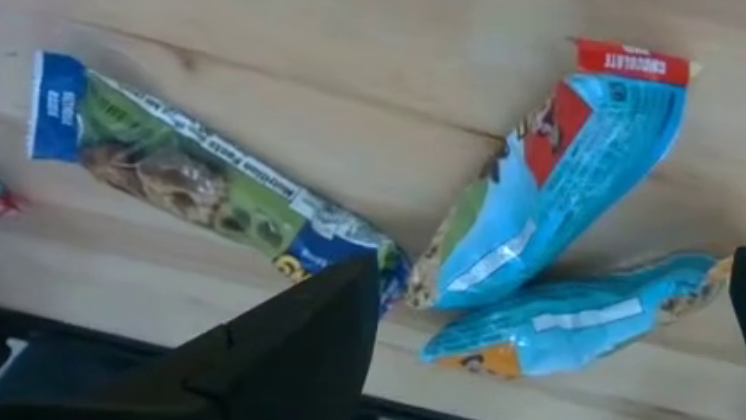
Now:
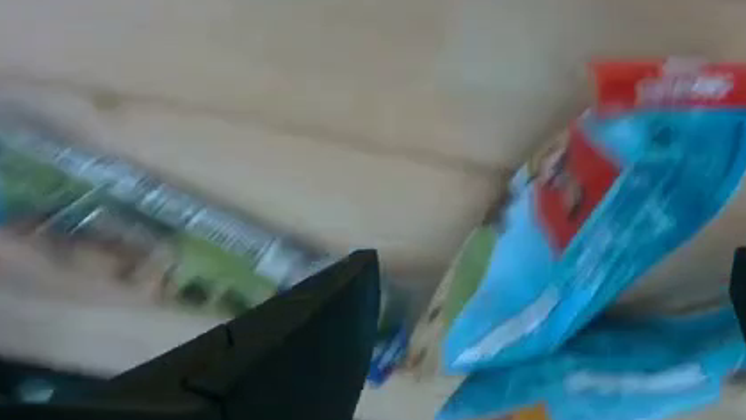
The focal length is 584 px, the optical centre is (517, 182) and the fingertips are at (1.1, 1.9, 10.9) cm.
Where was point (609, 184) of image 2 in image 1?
[580, 127]
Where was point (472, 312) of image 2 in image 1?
[463, 250]
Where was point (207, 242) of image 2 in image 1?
[254, 179]
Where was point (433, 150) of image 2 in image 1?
[443, 116]
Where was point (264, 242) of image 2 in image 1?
[295, 188]
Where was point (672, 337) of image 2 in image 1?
[620, 286]
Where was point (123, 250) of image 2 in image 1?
[180, 180]
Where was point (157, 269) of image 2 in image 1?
[210, 197]
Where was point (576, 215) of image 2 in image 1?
[555, 154]
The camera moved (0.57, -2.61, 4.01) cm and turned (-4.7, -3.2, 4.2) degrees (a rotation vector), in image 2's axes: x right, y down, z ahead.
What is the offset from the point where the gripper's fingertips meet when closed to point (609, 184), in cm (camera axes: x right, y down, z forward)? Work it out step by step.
Match in image 1: (580, 127)
Lens distortion: small
Corrected for the turn = (580, 127) rotated by (4.7, 3.2, -4.2) degrees = (608, 72)
Disparity in y = 72 - 184 = -112 px
Pixels from centre = 72 - 182 = -110 px
Depth = (focal length * move down - pixels from centre * move ahead) / disparity = (584 * (-2.61) - (-110) * 4.01) / (-112) = (-1524.24 - (-441.1)) / (-112) = -1083.14 / (-112) = 9.7 cm
Right of the camera = (x - centre x) * depth / focal length = (609 - 517) * 9.7 / 584 = 1.5 cm
Down from the camera = (y - centre y) * depth / focal length = (184 - 182) * 9.7 / 584 = 0.0 cm
From the fingertips = (right, down, depth) - fingertips = (1.5, 0.0, 9.7) - (1.1, 1.9, 10.9) = (0.4, -1.9, -1.2) cm
Is that point where the fingertips would close? no
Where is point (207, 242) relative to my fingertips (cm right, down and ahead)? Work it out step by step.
Match in image 1: (254, 179)
Lens distortion: small
Corrected for the turn = (254, 179) rotated by (4.7, 3.2, -4.2) degrees = (290, 149)
Disparity in y = 149 - 242 = -93 px
Pixels from centre = 149 - 182 = -33 px
Depth = (focal length * move down - pixels from centre * move ahead) / disparity = (584 * (-2.61) - (-33) * 4.01) / (-93) = (-1524.24 - (-132.33)) / (-93) = -1391.91 / (-93) = 15.0 cm
Right of the camera = (x - centre x) * depth / focal length = (207 - 517) * 15.0 / 584 = -8.0 cm
Down from the camera = (y - centre y) * depth / focal length = (242 - 182) * 15.0 / 584 = 1.5 cm
From the fingertips = (right, down, depth) - fingertips = (-8.0, 1.5, 15.0) - (1.1, 1.9, 10.9) = (-9.1, -0.4, 4.1) cm
Is that point where the fingertips would close? no
